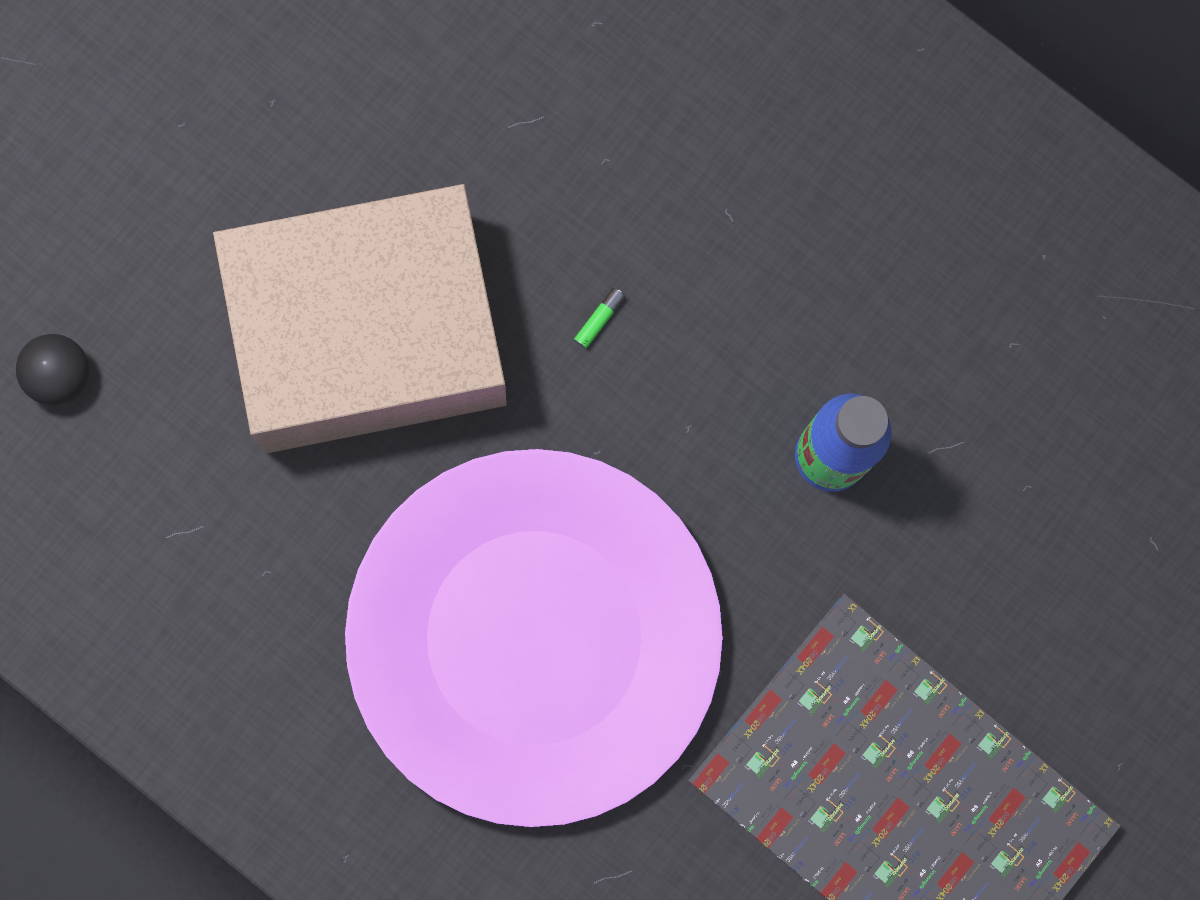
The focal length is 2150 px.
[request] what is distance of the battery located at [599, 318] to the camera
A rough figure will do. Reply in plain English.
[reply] Its depth is about 5 ft.
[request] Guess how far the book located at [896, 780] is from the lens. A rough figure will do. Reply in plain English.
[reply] Its depth is about 5 ft.
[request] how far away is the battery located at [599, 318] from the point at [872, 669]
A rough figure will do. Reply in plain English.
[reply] Somewhere around 1 ft.
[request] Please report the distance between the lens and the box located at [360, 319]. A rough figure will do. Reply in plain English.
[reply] Its depth is about 4 ft.
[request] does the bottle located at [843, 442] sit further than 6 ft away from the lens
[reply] No.
